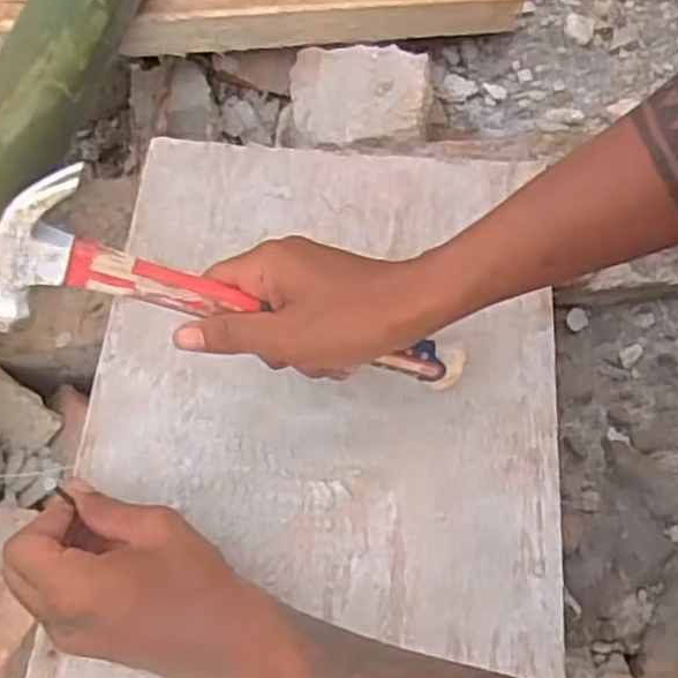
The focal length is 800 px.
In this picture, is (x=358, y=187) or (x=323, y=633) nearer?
(x=323, y=633)

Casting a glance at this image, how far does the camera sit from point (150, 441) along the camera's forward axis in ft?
1.625

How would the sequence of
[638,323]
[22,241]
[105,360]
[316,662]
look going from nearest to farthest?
1. [316,662]
2. [22,241]
3. [105,360]
4. [638,323]

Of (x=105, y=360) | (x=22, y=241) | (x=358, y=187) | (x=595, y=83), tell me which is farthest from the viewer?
(x=595, y=83)

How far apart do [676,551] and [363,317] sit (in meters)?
0.338

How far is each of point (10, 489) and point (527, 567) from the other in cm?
37.6

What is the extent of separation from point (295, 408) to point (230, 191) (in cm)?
17.6

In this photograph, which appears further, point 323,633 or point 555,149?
point 555,149

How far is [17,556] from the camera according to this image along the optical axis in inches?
15.77

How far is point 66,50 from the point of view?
584 millimetres

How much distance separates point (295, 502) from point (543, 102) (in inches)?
18.70

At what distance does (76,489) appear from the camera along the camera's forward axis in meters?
0.451

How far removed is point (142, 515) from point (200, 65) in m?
0.486

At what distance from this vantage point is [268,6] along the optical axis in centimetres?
70.2

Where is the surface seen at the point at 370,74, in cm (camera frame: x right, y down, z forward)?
(2.8, -23.5, 70.8)

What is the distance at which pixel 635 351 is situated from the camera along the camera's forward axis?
0.646 m

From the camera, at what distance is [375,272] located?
42.7 centimetres

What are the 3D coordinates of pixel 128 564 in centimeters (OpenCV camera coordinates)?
(-10.4, 11.1, 39.9)

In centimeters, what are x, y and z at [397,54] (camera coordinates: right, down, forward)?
(5.2, -25.2, 70.6)

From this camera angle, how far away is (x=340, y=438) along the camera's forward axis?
494 mm

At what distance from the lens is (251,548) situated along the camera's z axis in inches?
18.36

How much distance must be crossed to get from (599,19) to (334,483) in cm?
56.0

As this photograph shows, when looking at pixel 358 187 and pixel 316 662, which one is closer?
pixel 316 662
